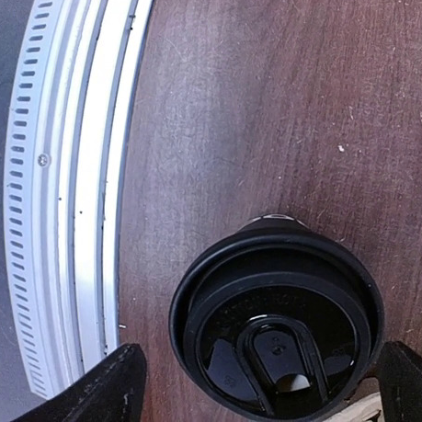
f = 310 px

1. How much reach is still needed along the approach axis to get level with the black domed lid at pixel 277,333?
12 mm
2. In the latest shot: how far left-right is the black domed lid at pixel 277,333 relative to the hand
Right: 6 mm
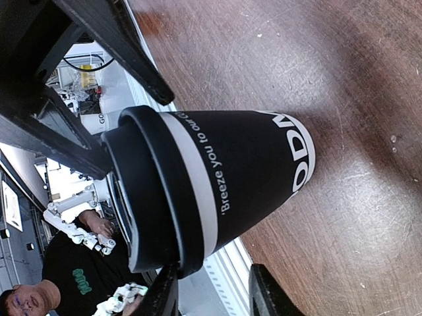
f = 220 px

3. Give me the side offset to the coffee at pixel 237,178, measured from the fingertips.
Right: 8 mm
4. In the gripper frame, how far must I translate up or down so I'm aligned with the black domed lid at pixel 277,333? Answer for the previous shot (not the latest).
Up: 3 mm
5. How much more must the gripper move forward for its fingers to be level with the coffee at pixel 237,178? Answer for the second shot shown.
16 mm
